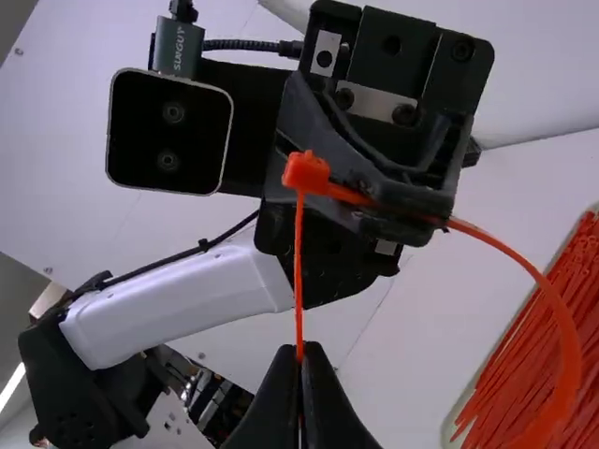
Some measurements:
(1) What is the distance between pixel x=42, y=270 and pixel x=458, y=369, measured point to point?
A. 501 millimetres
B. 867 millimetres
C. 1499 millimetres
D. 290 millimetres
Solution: B
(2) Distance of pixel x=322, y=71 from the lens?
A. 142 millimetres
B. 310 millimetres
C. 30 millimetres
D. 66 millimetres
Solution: A
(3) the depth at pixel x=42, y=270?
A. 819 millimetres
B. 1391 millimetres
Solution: A
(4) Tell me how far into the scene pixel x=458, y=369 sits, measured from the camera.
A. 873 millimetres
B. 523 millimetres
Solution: B
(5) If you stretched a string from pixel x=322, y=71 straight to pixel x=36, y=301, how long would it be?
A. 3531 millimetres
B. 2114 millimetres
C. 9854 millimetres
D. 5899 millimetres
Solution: A
